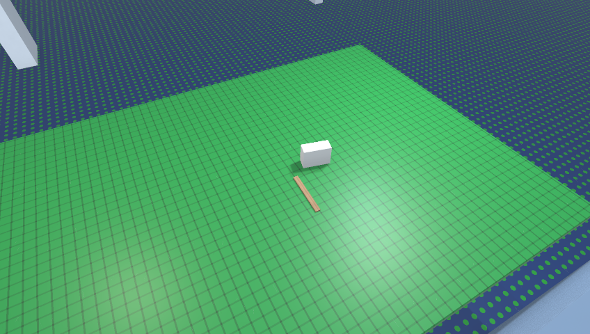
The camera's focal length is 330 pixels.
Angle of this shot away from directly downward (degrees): 43
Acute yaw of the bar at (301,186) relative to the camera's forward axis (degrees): 27
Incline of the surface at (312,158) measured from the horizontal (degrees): 90
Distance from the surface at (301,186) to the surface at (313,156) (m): 0.083
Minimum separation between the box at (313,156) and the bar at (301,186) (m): 0.032
